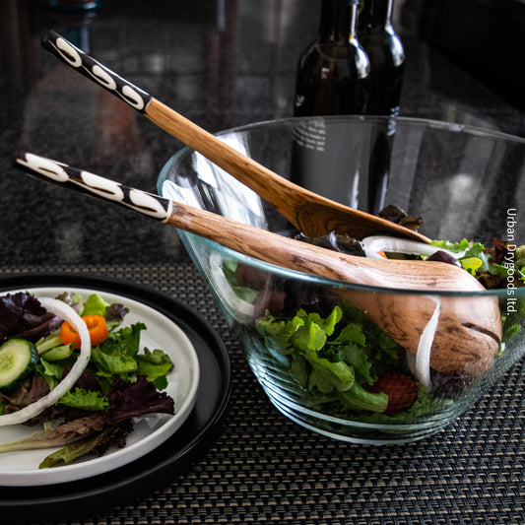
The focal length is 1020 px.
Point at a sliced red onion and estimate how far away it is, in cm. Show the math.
Pixel: (399, 247)
Endpoints: (360, 242), (463, 253)
Size in pixels = √((463 - 360)² + (253 - 242)²) = 104 px
Physical size ≈ 7.4 cm
Depth = focal length · physical size / size in pixels = 1020 · 7.4 / 104 = 72.6 cm
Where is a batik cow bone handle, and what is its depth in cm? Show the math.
Pixel: (97, 71)
Endpoints: (44, 36), (147, 104)
Size in pixels = √((147 - 44)² + (104 - 36)²) = 123 px
Physical size ≈ 7.7 cm
Depth = focal length · physical size / size in pixels = 1020 · 7.7 / 123 = 63.9 cm
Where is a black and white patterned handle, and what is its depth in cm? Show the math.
Pixel: (95, 186)
Endpoints: (16, 159), (169, 212)
Size in pixels = √((169 - 16)² + (212 - 159)²) = 162 px
Physical size ≈ 8.7 cm
Depth = focal length · physical size / size in pixels = 1020 · 8.7 / 162 = 54.8 cm
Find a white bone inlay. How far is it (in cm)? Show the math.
Pixel: (45, 166)
Endpoints: (19, 159), (68, 177)
Size in pixels = √((68 - 19)² + (177 - 159)²) = 52 px
Physical size ≈ 2.8 cm
Depth = focal length · physical size / size in pixels = 1020 · 2.8 / 52 = 54.9 cm
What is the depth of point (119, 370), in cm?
65.3
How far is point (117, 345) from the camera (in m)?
0.68
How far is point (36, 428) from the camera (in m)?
0.64
